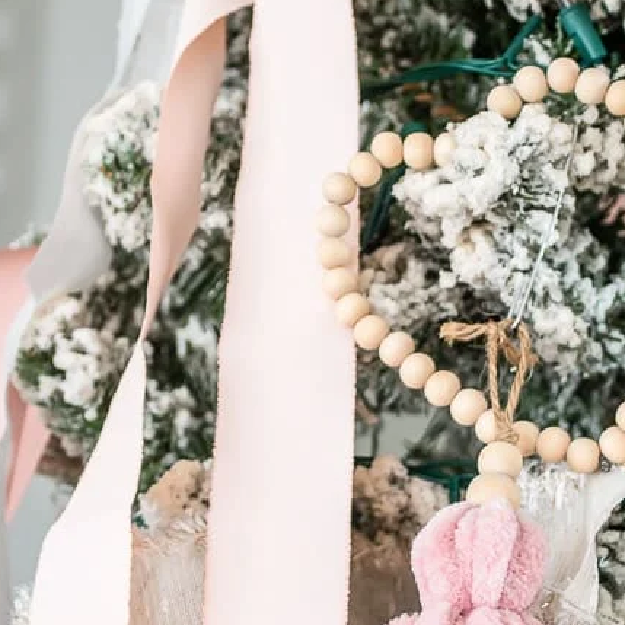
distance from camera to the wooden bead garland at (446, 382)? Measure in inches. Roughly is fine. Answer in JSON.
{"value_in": 24}
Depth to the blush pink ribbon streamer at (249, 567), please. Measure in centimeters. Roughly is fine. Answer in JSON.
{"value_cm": 63}
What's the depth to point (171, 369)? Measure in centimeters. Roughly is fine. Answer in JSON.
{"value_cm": 73}
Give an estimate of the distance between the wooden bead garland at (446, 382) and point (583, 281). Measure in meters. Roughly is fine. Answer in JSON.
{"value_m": 0.05}
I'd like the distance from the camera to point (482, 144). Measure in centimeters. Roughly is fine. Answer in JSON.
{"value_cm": 61}
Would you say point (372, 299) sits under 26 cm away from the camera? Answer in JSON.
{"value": false}
